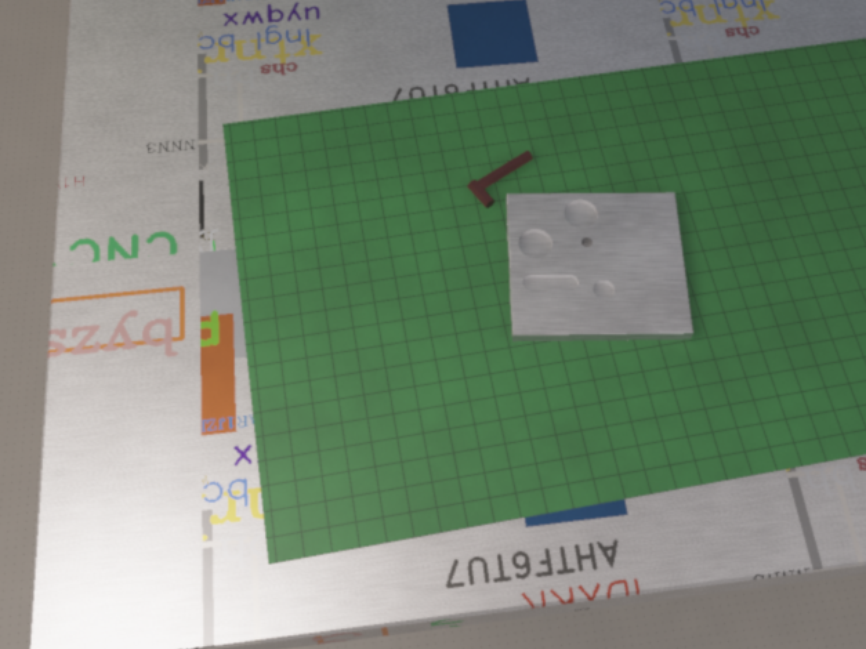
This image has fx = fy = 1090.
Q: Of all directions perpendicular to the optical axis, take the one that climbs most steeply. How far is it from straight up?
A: 62 degrees.
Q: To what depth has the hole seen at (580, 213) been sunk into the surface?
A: 0.2 inches.
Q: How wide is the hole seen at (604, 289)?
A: 0.6 inches.
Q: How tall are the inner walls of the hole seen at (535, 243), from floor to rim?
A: 0.2 inches.
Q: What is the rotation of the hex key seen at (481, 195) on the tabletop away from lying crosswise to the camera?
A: 36 degrees.
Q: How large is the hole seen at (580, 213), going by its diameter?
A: 0.9 inches.
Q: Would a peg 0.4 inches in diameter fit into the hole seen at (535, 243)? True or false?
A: True.
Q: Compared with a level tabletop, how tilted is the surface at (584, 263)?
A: 0 degrees.
